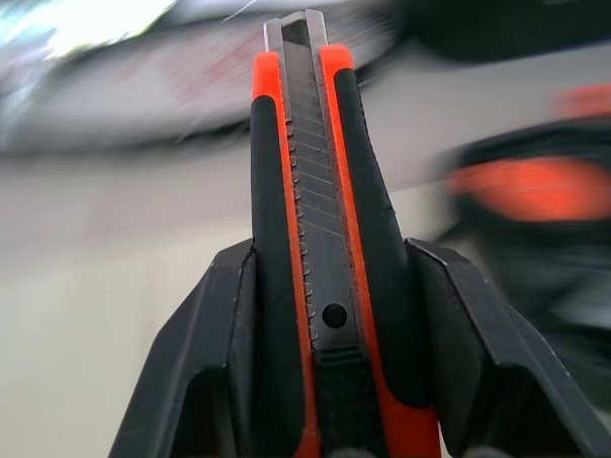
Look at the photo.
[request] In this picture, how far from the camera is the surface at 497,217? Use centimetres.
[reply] 18.2 centimetres
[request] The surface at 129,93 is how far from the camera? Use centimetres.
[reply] 35.6 centimetres
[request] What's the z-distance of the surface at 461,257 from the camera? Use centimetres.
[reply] 7.5 centimetres
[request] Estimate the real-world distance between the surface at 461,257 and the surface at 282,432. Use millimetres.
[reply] 45 millimetres
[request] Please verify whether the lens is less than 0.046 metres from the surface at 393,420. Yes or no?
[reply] No
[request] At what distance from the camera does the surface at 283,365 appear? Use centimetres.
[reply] 7.1 centimetres
